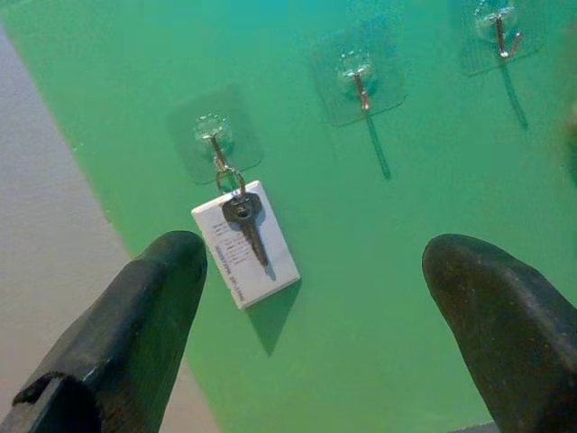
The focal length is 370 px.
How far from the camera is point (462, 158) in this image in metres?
0.246

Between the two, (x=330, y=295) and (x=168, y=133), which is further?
(x=330, y=295)

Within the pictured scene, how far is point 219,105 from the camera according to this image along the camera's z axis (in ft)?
0.765

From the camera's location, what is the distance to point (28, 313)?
0.296 m

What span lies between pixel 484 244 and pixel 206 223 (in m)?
0.187

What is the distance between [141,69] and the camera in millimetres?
225

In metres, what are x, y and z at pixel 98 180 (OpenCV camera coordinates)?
(-0.133, -0.029, 0.250)

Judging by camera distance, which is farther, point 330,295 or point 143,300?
point 330,295

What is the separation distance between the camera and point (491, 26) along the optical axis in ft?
0.725

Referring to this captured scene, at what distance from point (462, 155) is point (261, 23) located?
0.155 meters

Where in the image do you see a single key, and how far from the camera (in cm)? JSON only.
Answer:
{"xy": [246, 221], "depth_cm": 24.8}

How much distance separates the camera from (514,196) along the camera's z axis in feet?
0.835

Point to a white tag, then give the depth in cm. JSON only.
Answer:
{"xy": [244, 246], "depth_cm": 25.3}

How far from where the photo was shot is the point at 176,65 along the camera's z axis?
0.737ft

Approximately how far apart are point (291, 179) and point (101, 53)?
14.2 cm

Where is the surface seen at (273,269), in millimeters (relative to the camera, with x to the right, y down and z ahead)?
(-13, 34, 264)

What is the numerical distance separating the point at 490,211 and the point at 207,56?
0.715 ft

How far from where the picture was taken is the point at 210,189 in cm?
25.0

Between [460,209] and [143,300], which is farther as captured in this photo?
[460,209]
